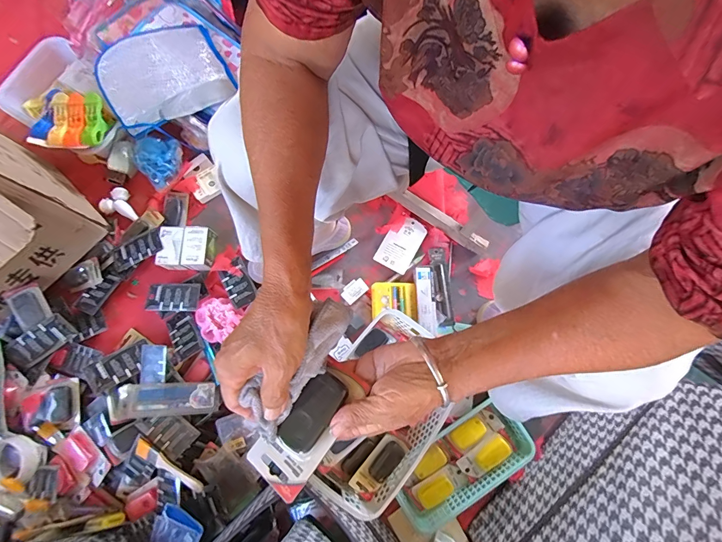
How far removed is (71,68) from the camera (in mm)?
781

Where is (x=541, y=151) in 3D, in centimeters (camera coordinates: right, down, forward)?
(11.9, -7.9, 23.4)

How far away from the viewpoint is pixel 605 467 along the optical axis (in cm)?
51.6

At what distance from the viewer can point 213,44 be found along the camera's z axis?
0.813m

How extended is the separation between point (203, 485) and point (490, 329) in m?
0.567

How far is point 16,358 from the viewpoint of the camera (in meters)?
0.672

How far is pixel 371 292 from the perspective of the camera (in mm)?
741

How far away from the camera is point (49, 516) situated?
2.051ft

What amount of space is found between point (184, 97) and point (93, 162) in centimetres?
26.7

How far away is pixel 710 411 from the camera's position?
1.535 feet

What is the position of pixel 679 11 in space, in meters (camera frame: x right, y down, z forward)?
(0.116, -0.094, 0.129)

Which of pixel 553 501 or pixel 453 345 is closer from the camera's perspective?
pixel 453 345

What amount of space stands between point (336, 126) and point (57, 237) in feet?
2.107

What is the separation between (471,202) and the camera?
2.637 ft

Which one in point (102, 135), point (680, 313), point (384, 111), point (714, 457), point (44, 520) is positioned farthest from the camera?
point (102, 135)

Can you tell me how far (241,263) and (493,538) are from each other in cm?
69.1

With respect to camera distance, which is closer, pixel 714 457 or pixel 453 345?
pixel 453 345

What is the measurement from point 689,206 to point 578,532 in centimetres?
45.0

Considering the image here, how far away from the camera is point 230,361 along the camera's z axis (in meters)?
0.263

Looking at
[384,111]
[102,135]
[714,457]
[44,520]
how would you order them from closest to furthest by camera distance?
[384,111], [714,457], [44,520], [102,135]

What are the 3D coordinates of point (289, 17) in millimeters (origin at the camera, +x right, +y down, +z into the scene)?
(-49, -174, 243)

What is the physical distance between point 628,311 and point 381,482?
18.94 inches
